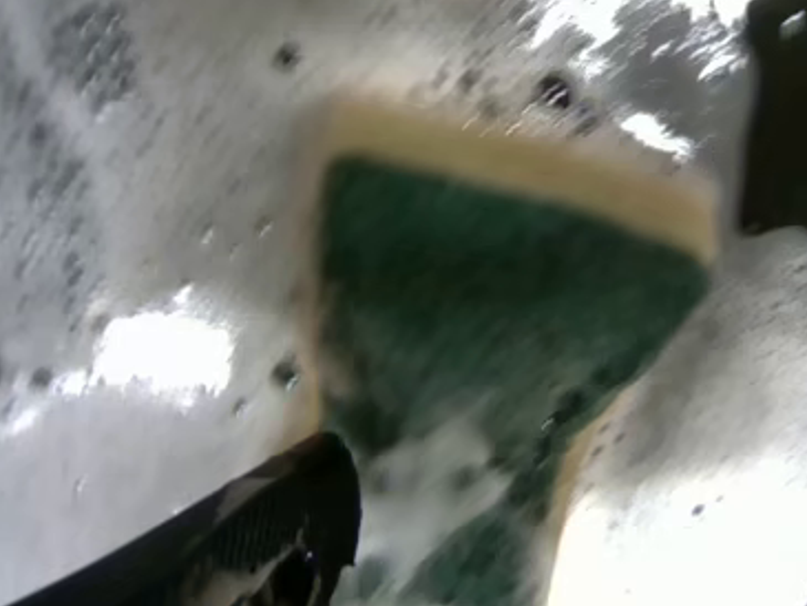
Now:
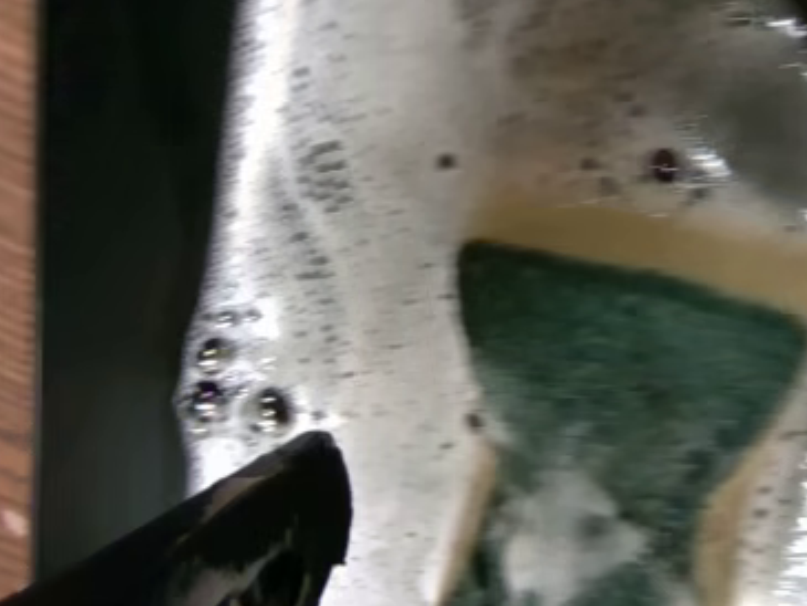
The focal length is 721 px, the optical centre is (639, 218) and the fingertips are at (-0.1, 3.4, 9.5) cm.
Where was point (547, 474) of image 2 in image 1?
[415, 425]
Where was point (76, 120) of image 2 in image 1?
out of view
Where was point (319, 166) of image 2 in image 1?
[84, 36]
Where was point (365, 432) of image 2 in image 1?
[124, 391]
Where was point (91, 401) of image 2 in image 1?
out of view
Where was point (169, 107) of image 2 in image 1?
out of view
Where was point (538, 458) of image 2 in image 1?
[404, 408]
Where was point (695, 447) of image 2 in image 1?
[573, 387]
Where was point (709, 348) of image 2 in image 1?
[609, 286]
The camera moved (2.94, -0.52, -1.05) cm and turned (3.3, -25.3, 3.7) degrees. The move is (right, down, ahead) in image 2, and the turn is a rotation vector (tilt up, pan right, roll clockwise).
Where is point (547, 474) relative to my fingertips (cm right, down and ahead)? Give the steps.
Match in image 1: (415, 425)
Lens distortion: small
Without the rotation = (415, 425) rotated by (-3.3, 25.3, -3.7) degrees = (755, 467)
Shift in x = 755 − 547 = 208 px
Pixels from centre = 755 − 639 = 116 px
Depth = (focal length × move right − pixels from centre × move ahead) / shift = (721 × 2.94 − 116 × (-1.05)) / 208 = (2119.74 − (-121.8)) / 208 = 2241.54 / 208 = 10.8 cm
Right of the camera = (x − centre x) × depth / focal length = (547 − 639) × 10.8 / 721 = -1.4 cm
Down from the camera = (y − centre y) × depth / focal length = (474 − 218) × 10.8 / 721 = 3.8 cm
From the fingertips = (right, down, depth) − fingertips = (-1.4, 3.8, 10.8) − (-0.1, 3.4, 9.5) = (-1.3, 0.4, 1.3) cm
Between the fingers? maybe
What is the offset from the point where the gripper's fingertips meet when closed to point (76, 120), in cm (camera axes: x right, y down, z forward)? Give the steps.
Match in image 1: out of view, so can't triangulate
Depth by eye ≈ 10.0 cm
Right of the camera = (x − centre x) × depth / focal length = (76 − 639) × 10.0 / 721 = -7.8 cm
Down from the camera = (y − centre y) × depth / focal length = (120 − 218) × 10.0 / 721 = -1.4 cm
From the fingertips = (right, down, depth) − fingertips = (-7.8, -1.4, 10.0) − (-0.1, 3.4, 9.5) = (-7.7, -4.8, 0.5) cm
Between the fingers? no
